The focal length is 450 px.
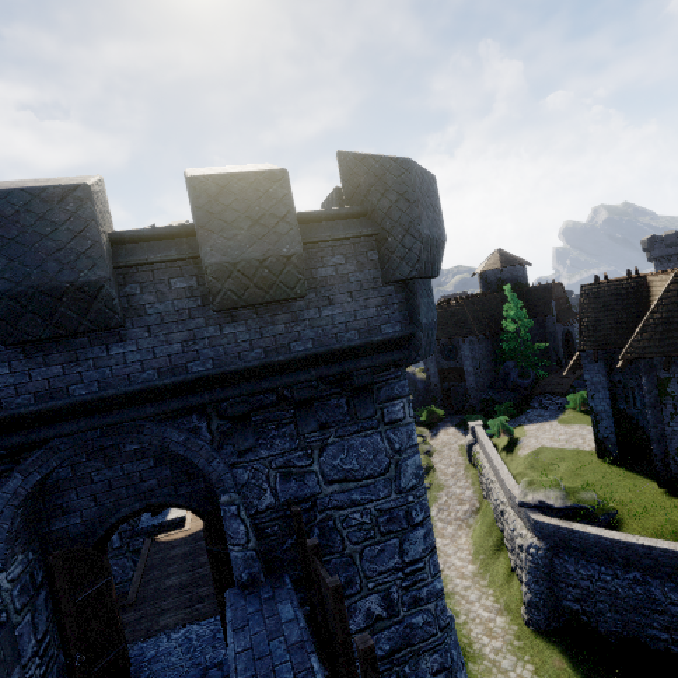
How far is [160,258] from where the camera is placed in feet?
20.4

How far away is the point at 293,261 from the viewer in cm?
636

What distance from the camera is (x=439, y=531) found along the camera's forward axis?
90.8 feet

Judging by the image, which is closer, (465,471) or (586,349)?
(586,349)

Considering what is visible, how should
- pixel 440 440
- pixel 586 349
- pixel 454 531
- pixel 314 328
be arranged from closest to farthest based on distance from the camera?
pixel 314 328
pixel 586 349
pixel 454 531
pixel 440 440

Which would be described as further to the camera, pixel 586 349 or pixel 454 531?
pixel 454 531

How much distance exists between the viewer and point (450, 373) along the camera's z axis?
4257 centimetres

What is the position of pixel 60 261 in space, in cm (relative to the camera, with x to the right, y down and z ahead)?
(-335, -94, 550)

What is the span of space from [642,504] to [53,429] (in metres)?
21.1

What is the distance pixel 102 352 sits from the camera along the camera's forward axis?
20.0 feet

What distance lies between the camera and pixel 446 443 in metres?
37.4

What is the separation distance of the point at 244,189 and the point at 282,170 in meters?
0.61

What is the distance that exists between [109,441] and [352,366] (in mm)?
3677

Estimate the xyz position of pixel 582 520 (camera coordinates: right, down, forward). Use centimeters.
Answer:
(998, 743, 1821)

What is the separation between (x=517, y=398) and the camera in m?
38.3

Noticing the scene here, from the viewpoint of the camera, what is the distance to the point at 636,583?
15793 millimetres

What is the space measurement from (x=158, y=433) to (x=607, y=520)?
18.7 m

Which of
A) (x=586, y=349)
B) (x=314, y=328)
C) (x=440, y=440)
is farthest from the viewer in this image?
(x=440, y=440)

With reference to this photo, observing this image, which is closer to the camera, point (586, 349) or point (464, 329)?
point (586, 349)

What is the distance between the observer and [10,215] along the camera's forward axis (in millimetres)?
5352

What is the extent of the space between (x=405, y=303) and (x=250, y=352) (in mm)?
2618

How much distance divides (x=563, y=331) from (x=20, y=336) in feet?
167

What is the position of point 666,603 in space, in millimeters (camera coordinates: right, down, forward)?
(11141, 8981, 15062)
